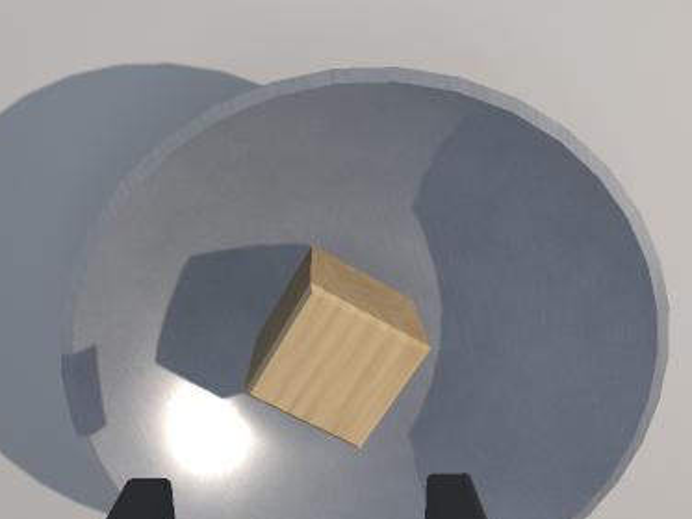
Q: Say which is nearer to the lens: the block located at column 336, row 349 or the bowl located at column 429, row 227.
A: block
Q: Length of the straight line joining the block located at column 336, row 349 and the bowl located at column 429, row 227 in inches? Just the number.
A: 2.0
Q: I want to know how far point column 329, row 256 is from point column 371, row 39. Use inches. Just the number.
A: 2.4
